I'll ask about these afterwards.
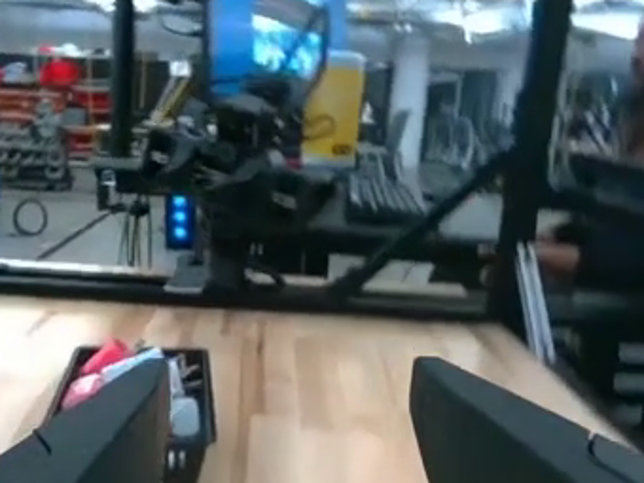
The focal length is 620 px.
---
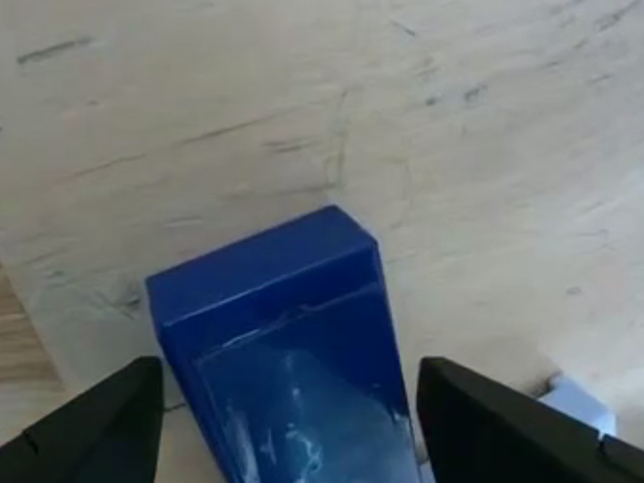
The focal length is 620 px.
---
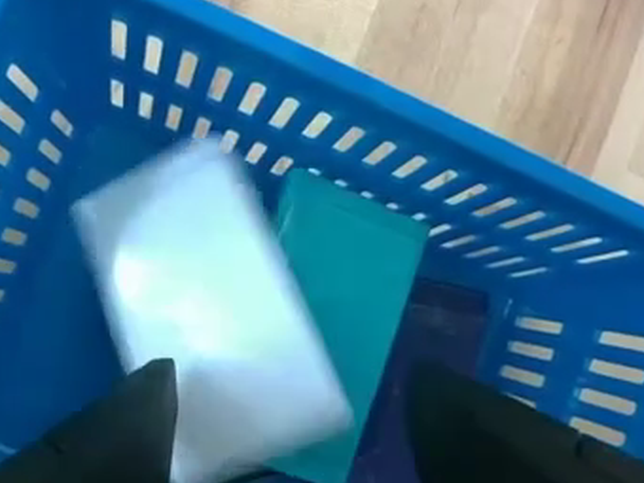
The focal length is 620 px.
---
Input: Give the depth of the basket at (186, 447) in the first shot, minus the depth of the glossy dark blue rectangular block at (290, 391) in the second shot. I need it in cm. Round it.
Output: 29 centimetres
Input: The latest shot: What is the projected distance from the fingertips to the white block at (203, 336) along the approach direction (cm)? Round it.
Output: Around 1 centimetre
